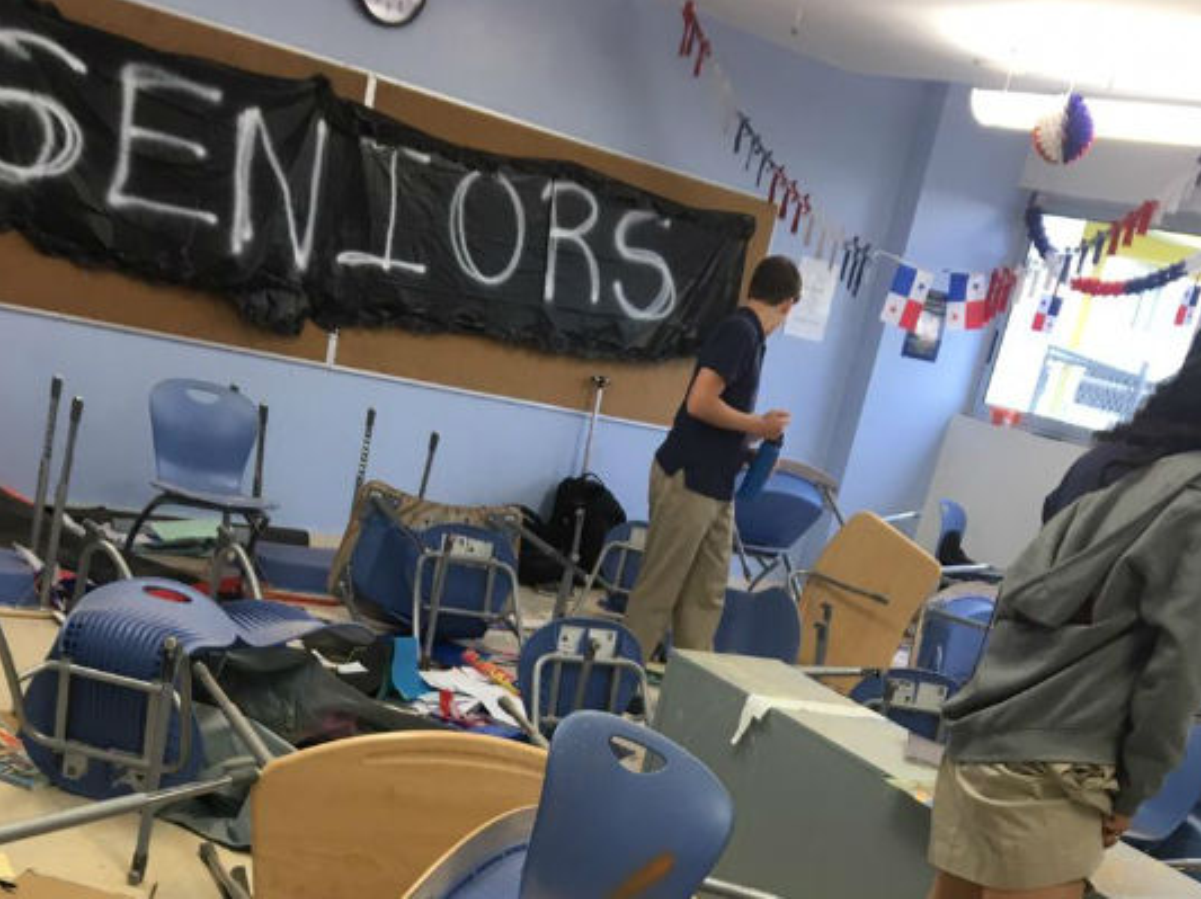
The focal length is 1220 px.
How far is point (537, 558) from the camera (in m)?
5.78
